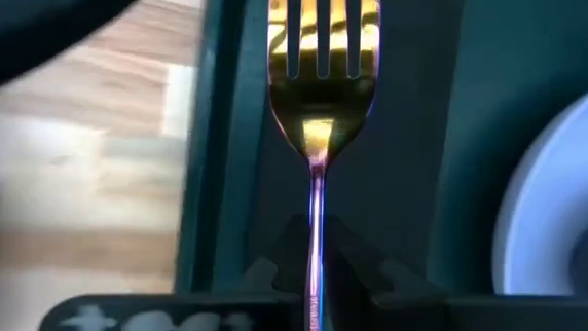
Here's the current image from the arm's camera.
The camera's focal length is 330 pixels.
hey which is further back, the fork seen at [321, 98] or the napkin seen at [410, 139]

The napkin

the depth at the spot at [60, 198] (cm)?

20.0 cm

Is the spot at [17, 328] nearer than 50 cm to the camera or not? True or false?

True

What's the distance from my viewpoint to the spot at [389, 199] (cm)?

23.3 cm

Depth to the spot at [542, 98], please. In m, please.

0.254 m

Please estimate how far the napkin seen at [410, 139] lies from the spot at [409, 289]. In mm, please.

186 mm

